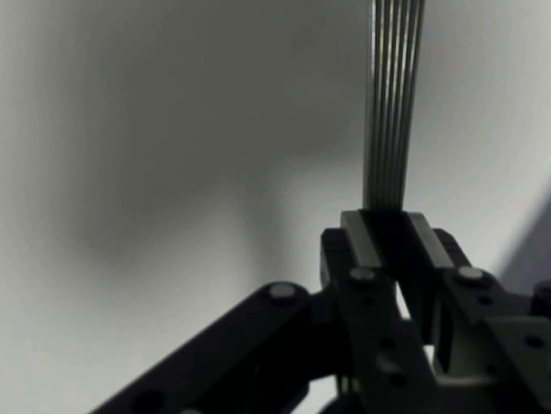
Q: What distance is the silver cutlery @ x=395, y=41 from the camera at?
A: 15 centimeters
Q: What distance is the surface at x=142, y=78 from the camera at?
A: 29 centimeters
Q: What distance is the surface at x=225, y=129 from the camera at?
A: 29 centimeters
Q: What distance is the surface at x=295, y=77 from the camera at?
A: 27 centimeters
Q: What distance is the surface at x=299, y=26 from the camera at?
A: 26 centimeters
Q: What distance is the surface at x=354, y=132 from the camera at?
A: 28 centimeters
